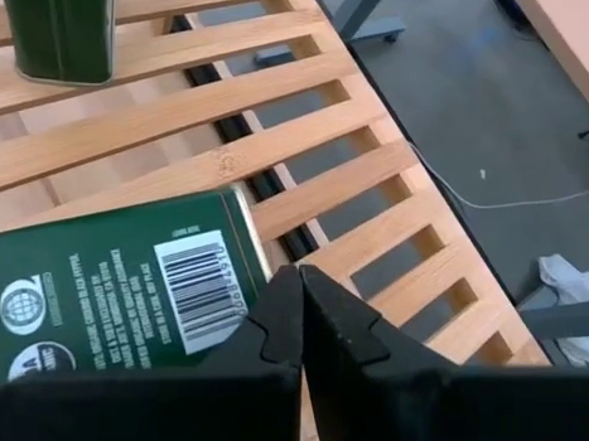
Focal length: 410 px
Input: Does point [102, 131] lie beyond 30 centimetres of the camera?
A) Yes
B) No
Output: B
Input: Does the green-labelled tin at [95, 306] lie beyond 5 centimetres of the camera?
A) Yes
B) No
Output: A
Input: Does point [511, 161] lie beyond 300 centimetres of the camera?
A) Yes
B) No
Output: B
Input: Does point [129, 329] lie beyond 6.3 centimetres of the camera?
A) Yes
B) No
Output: A
